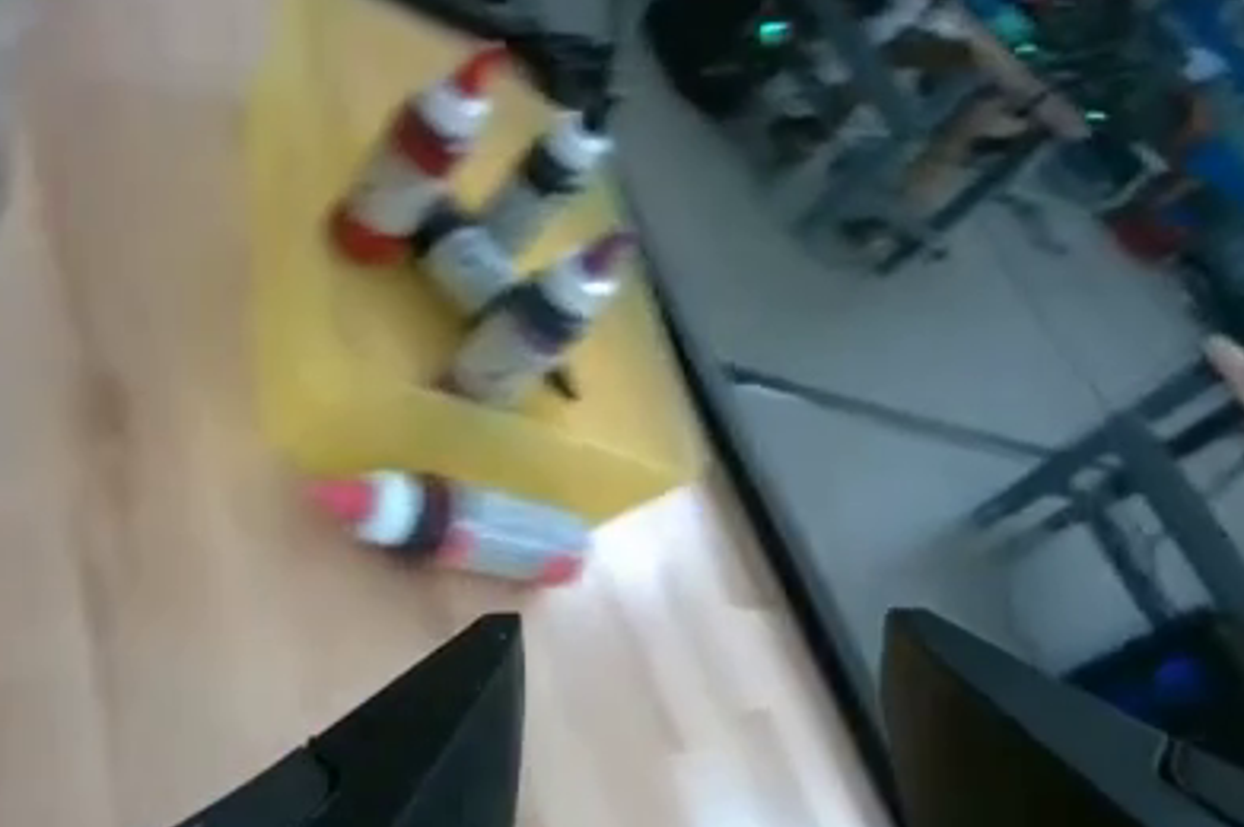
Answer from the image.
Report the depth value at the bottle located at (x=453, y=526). About 15.6 in.
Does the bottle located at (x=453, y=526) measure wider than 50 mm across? No.
